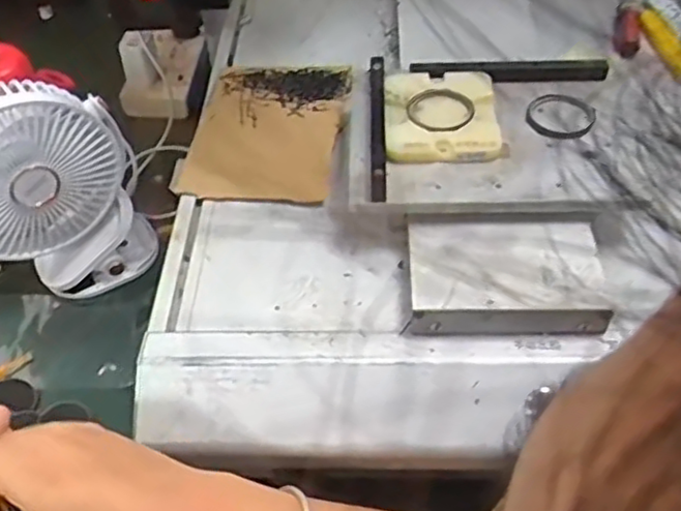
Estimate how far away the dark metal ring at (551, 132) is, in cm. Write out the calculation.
Opposite edges: (526, 109), (595, 123)
True size ~ 4.9 cm
Size in pixels = sqrt((595 - 526)**2 + (123 - 109)**2) = 70 px
Focal length ~ 700 px
Distance from the camera = focal length * true size / size in pixels = 700 * 4.9 / 70 = 49.0 cm
